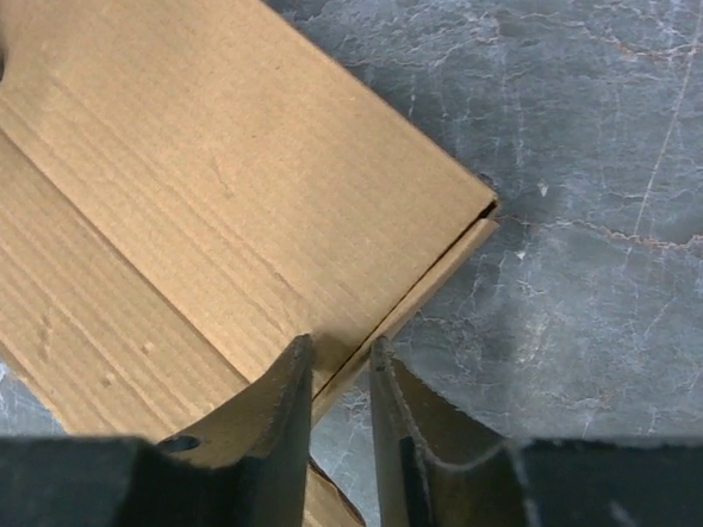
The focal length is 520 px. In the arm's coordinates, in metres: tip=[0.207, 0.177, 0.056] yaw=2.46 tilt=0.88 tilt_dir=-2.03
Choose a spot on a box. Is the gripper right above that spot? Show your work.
Box: at (170, 203)
Where the gripper would land: (339, 345)
Gap right in the image ≈ -0.053 m
Gap up in the image ≈ 0.042 m
Image right, in the arm's axes = (cos(yaw), sin(yaw)) = (cos(2.46), sin(2.46)) = (-0.777, 0.630)
Image up, in the arm's axes = (-sin(yaw), cos(yaw)) = (-0.630, -0.777)
Move = gap right × image right + gap up × image up = -0.053 × (-0.777, 0.630) + 0.042 × (-0.630, -0.777) = (0.015, -0.066) m
New position = tip + move = (0.207, 0.177) + (0.015, -0.066) = (0.222, 0.111) m
Length of the move = √(0.015² + (-0.066)²) = 0.068 m
Lined up (within 0.02 m)? 0.068 ≥ 0.02, so no
